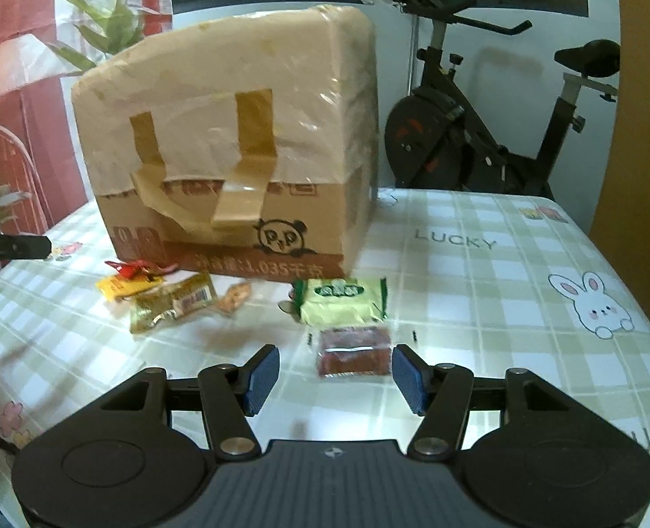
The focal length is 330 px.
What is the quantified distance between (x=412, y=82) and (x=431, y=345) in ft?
5.339

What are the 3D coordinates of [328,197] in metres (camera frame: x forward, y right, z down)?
(0.235, 0.002, -0.048)

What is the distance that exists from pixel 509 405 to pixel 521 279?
0.826ft

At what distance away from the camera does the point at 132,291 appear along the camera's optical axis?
0.287 metres

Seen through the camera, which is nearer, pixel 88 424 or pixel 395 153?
pixel 88 424

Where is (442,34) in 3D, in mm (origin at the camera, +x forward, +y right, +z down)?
(974, 439, -881)

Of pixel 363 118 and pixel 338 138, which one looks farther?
pixel 363 118

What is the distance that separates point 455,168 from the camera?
3.960 ft

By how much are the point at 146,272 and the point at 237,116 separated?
0.186 metres

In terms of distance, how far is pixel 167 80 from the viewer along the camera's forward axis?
0.206m

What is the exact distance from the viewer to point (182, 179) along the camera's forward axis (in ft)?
0.843

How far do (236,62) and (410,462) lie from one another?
0.774 ft

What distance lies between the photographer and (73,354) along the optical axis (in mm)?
232

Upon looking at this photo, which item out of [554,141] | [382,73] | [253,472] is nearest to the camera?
[253,472]

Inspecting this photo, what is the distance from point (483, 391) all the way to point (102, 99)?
34.8 cm

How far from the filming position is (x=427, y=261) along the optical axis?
1.013ft

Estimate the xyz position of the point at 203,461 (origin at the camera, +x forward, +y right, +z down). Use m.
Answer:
(0.050, -0.023, 0.036)

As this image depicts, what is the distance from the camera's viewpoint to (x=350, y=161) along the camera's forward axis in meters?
0.233

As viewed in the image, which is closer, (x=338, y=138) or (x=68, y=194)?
(x=338, y=138)

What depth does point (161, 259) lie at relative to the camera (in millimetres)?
326

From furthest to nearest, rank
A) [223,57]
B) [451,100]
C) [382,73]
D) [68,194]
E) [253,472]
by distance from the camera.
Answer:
[382,73]
[451,100]
[68,194]
[223,57]
[253,472]

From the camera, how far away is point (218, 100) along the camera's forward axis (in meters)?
0.210

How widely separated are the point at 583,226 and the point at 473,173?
1.641ft
